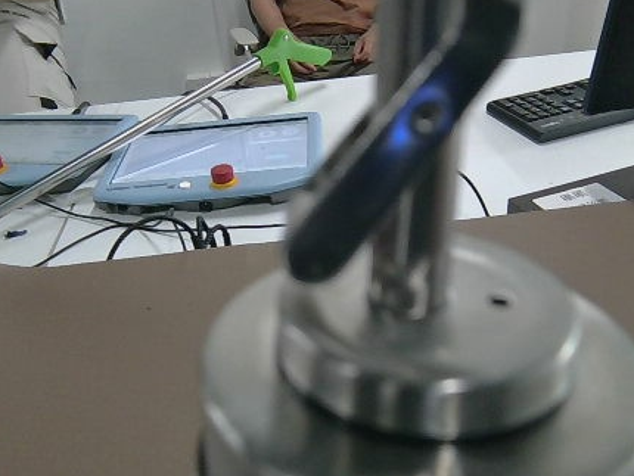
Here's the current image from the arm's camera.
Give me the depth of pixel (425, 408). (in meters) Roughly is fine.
0.13 m.

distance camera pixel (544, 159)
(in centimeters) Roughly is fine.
90 cm.

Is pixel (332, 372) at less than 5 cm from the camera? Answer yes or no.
No.

